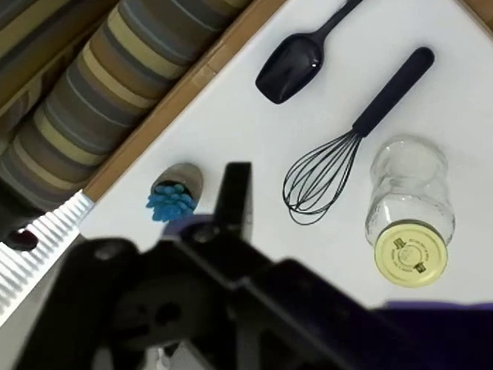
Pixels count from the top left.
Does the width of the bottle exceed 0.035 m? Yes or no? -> Yes.
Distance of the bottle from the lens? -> Approximately 0.507 m.
